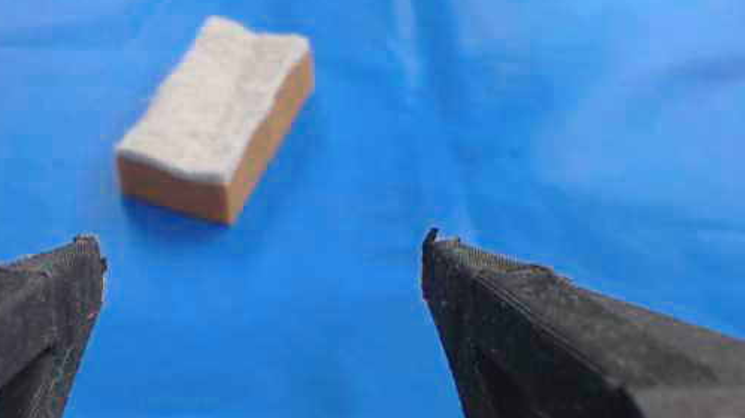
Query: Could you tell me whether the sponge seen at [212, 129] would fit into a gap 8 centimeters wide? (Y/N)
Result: Y
